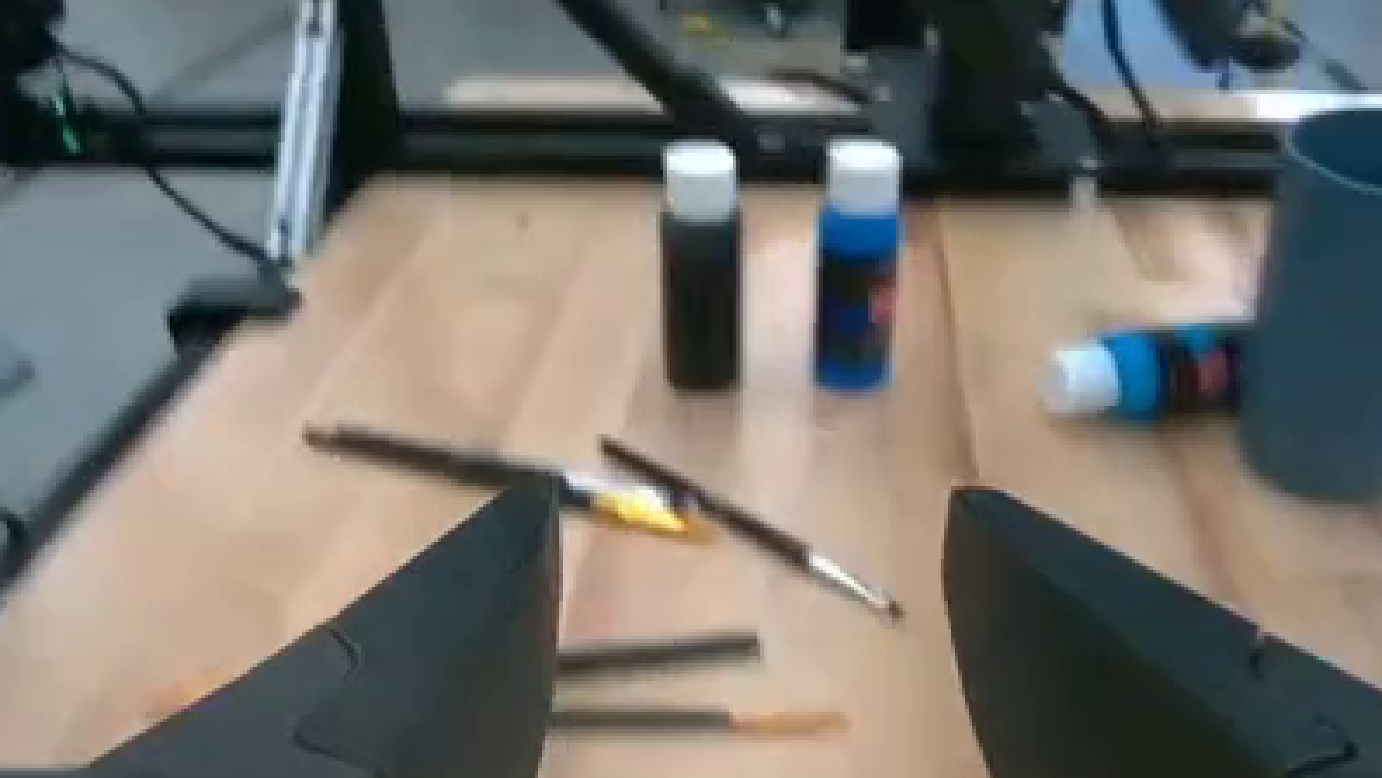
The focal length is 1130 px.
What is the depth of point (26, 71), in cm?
68.9
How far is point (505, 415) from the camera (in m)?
0.469
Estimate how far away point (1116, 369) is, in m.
0.432
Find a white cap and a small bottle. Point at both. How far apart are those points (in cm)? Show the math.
White cap: at (862, 161), depth ≈ 42.1 cm
Small bottle: at (699, 220), depth ≈ 43.3 cm
Offset across the image ≈ 6.4 cm
Depth offset = 43.3 − 42.1 = 1.2 cm
Total distance = √(offset across the image² + depth offset²) = √(6.4² + 1.2²) = 6.5 cm
